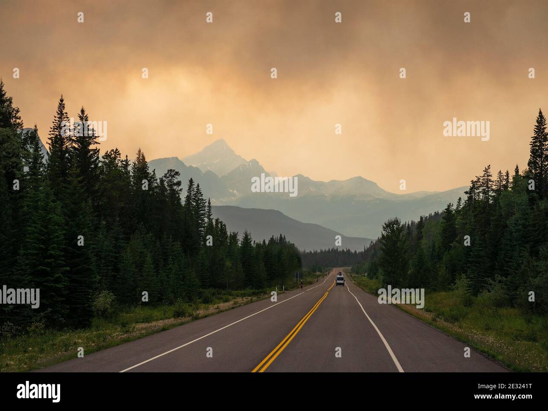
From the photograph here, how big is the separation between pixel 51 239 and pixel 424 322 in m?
25.0

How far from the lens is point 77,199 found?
26689 mm

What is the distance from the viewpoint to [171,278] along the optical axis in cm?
4623

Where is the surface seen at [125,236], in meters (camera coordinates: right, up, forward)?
(-24.34, -5.07, 58.25)

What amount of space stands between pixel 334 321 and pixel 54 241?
18953 mm

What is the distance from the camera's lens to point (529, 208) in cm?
4381

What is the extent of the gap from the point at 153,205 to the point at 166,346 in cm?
6083

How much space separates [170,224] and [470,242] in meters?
57.3

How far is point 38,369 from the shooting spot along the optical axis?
11.3m

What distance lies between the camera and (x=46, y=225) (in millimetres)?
23220

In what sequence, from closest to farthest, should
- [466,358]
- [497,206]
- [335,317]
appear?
1. [466,358]
2. [335,317]
3. [497,206]

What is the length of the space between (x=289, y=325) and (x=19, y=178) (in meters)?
30.6

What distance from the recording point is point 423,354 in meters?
12.9

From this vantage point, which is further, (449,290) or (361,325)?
(449,290)

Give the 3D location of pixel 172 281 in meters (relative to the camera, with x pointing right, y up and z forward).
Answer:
(-13.04, -9.80, 45.76)

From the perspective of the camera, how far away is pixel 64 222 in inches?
1046

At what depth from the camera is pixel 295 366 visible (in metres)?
11.1

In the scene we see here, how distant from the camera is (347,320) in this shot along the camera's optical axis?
23.8m

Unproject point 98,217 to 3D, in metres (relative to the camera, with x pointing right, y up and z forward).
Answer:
(-25.23, -1.79, 50.94)

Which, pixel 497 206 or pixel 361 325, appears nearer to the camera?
pixel 361 325

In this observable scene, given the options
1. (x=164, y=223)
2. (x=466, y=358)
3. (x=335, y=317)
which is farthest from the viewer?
(x=164, y=223)

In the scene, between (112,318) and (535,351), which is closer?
(535,351)

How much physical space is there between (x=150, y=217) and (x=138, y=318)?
43311mm
